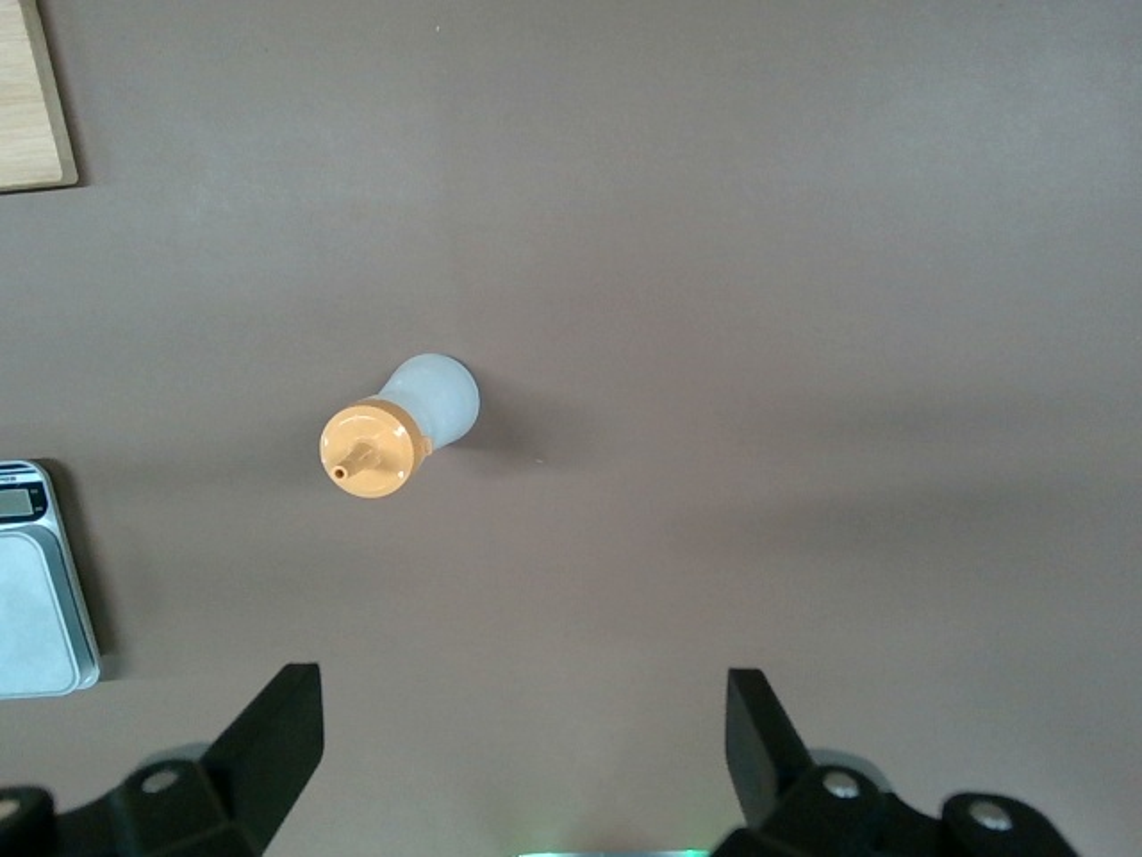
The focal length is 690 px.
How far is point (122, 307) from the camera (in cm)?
52.4
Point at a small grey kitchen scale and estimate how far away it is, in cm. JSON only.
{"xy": [49, 656], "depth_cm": 55.9}
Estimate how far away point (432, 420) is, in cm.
41.6
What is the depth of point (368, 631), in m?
0.58
